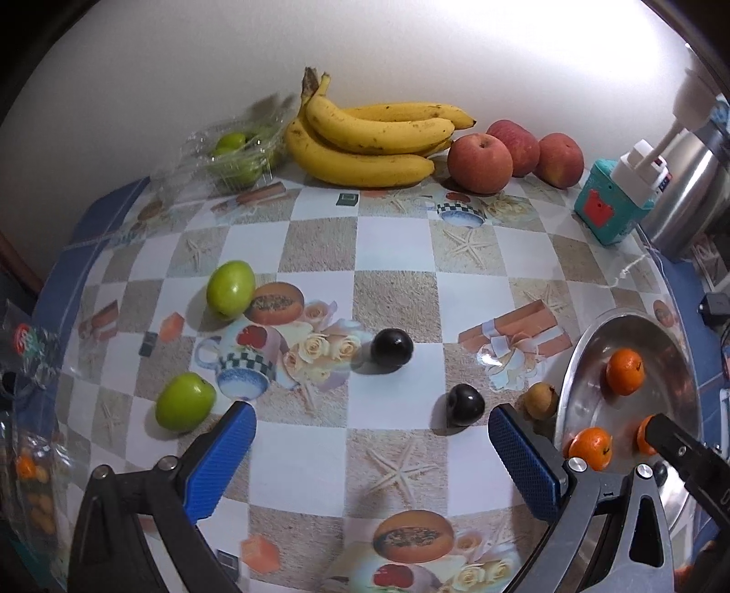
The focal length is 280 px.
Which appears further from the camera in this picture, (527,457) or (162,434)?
(162,434)

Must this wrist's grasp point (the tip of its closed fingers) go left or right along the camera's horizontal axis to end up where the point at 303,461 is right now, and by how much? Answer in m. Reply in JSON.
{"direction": "left", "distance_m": 0.044}

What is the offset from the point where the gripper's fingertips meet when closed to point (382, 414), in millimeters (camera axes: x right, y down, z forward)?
(9, 27, 49)

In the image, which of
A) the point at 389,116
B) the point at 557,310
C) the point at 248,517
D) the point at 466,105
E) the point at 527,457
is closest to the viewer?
the point at 527,457

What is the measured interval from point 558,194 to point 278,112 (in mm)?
408

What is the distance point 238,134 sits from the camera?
1.000 ft

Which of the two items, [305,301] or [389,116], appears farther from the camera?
[389,116]

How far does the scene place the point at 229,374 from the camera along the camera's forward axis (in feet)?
0.631

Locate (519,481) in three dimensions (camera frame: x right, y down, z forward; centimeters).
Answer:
(5.2, 5.5, 7.5)

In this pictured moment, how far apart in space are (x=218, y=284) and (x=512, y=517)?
10.69 inches

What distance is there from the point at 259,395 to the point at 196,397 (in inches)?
1.84

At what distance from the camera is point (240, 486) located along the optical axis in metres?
0.155

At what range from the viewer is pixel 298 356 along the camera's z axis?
198 mm

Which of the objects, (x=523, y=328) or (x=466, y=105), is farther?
(x=466, y=105)

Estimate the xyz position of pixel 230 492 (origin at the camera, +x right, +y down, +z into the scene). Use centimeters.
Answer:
(-9.8, 12.0, 15.2)

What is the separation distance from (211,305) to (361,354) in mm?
119

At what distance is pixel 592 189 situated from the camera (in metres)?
0.226

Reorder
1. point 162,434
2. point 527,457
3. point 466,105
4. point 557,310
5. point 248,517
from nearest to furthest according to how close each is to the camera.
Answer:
point 527,457 → point 248,517 → point 162,434 → point 557,310 → point 466,105

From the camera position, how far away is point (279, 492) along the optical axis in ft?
0.508

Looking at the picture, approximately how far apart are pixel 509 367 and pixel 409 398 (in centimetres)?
8.0

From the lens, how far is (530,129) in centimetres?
29.6

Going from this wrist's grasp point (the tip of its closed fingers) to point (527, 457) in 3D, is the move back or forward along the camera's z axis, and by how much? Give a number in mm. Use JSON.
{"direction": "back", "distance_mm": 57}

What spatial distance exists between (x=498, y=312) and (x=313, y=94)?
1.002 ft

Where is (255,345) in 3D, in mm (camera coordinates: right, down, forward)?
(-87, 18, 202)

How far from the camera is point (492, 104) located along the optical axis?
0.912 ft

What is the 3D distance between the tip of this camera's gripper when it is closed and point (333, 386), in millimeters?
64

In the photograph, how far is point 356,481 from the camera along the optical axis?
16.0 cm
